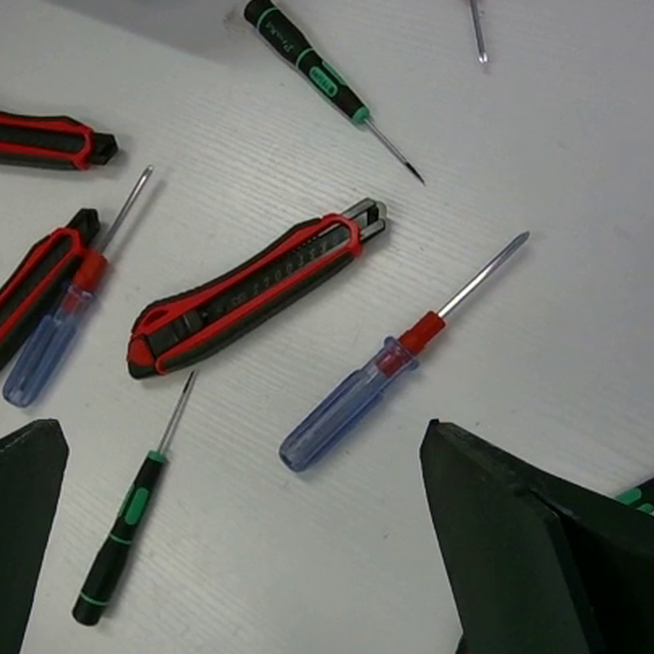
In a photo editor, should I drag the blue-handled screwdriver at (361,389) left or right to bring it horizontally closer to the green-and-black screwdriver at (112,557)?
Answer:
Left.
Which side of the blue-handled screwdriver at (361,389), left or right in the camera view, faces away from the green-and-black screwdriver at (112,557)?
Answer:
Right.
